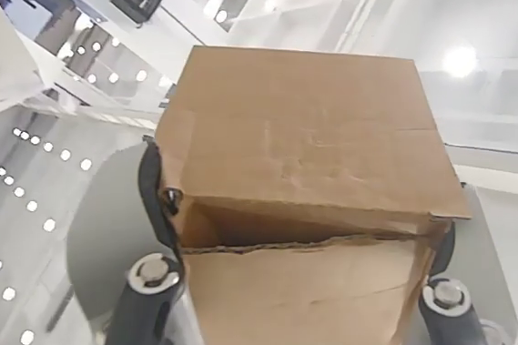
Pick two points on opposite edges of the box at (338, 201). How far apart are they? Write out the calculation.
Actual span ≈ 7.0 cm
Opposite edges: (175, 203), (465, 200)
Span in the image = √((465 − 175)² + (203 − 200)²) = 290 px
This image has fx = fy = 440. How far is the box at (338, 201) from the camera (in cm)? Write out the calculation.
Distance = focal length × actual span / span in the image = 440 × 7.0 / 290 = 10.6 cm
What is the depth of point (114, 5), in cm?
724.1
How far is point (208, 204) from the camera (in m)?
0.10
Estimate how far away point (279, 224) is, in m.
0.10
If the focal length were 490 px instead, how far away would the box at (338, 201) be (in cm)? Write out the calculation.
Distance = focal length × actual span / span in the image = 490 × 7.0 / 290 = 11.8 cm
